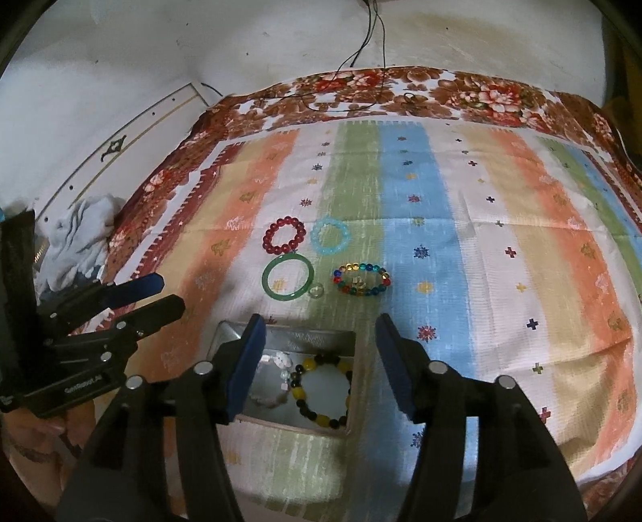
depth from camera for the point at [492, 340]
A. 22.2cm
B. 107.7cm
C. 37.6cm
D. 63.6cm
A. 22.2cm
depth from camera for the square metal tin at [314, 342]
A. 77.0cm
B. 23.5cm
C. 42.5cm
B. 23.5cm
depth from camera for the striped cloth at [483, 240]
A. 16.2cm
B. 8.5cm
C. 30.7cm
C. 30.7cm
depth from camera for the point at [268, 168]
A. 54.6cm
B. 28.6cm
A. 54.6cm
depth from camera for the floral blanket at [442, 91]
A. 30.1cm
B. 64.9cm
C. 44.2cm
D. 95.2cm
B. 64.9cm
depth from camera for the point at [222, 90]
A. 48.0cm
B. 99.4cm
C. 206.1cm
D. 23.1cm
B. 99.4cm
